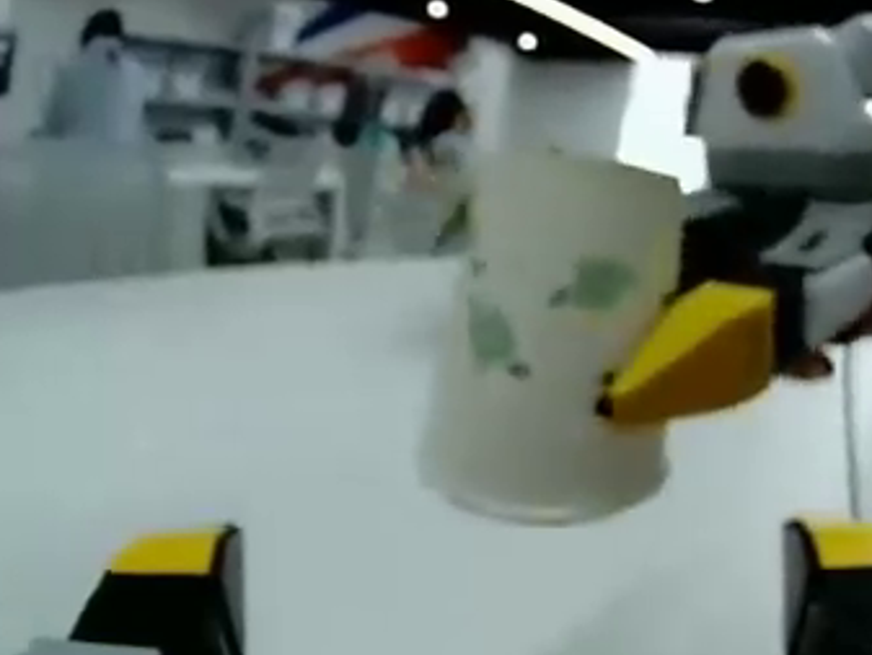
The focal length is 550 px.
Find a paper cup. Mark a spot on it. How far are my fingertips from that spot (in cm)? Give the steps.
Where the fingertips would meet: pixel (489, 507), depth ≈ 12.4 cm
Paper cup: pixel (573, 265), depth ≈ 11.8 cm
Ahead = object depth − fingertip depth = 11.8 − 12.4 = -0.6 cm
Right of the fingertips ≈ 1.8 cm
Down from the fingertips ≈ -5.7 cm
Distance = √(ahead² + right² + down²) = √((-0.6)² + 1.8² + (-5.7)²) = 6.0 cm
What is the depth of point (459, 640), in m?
0.316
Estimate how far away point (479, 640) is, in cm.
31.8
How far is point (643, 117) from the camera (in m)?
5.744
